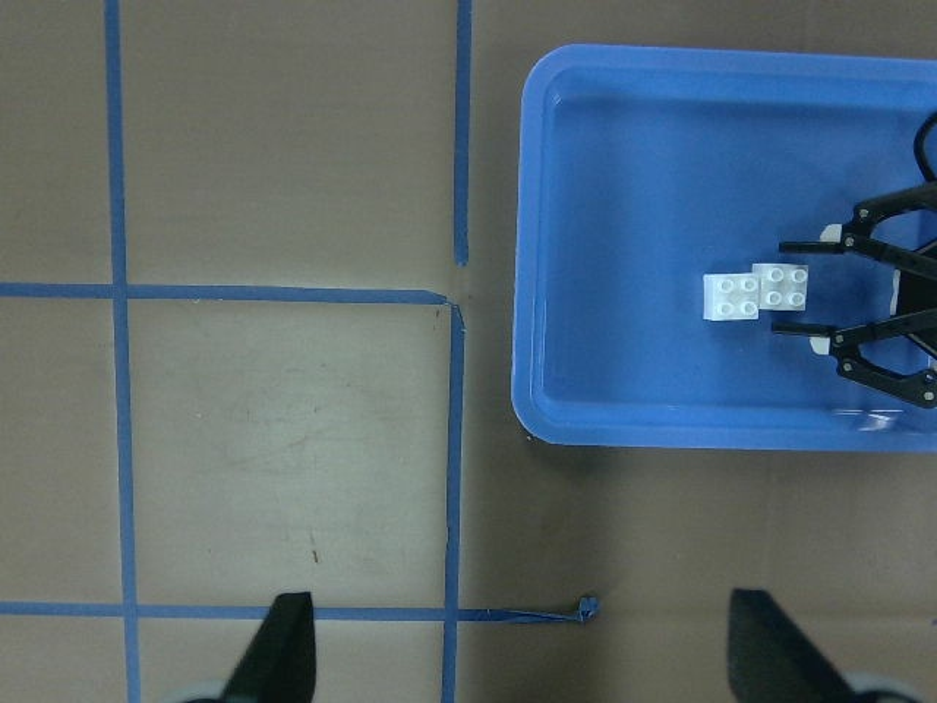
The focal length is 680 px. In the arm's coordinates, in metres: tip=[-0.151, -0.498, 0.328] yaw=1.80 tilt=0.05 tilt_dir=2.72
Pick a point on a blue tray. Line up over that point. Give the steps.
Blue tray: at (671, 161)
Going straight down, the gripper lands at: (479, 400)
Offset right in the image ≈ 0.138 m
Offset up in the image ≈ 0.166 m
Image right, in the arm's axes = (cos(yaw), sin(yaw)) = (cos(1.80), sin(1.80)) = (-0.227, 0.974)
Image up, in the arm's axes = (-sin(yaw), cos(yaw)) = (-0.974, -0.227)
Move = offset right × image right + offset up × image up = 0.138 × (-0.227, 0.974) + 0.166 × (-0.974, -0.227) = (-0.193, 0.097) m
Target = tip + move = (-0.151, -0.498) + (-0.193, 0.097) = (-0.344, -0.401) m
Distance to move = √((-0.193)² + 0.097²) = 0.216 m
Already lined up (within 0.02 m)? 0.216 ≥ 0.02, so no
